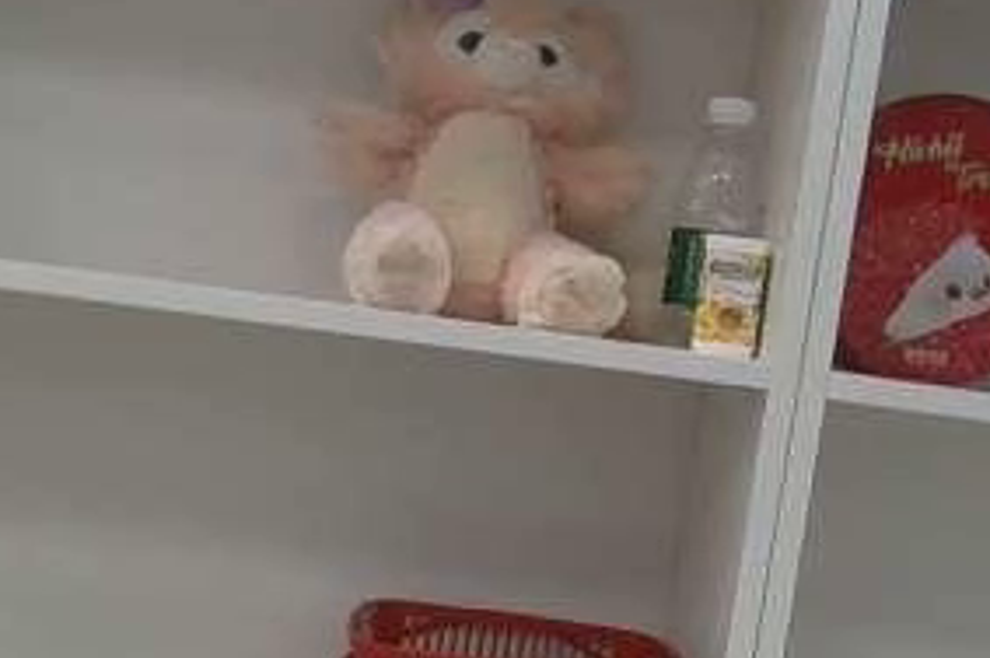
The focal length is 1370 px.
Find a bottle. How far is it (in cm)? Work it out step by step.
Position in the image: (718, 204)
Edge pixels: (675, 214), (757, 233)
Size in the image = sqrt((757 - 675)^2 + (233 - 214)^2) = 84 px
True size: about 5.9 cm
Distance from the camera = focal length * true size / size in the image = 1370 * 5.9 / 84 = 96.2 cm
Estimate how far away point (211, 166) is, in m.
1.098
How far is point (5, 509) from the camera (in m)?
1.133
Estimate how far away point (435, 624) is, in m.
1.135
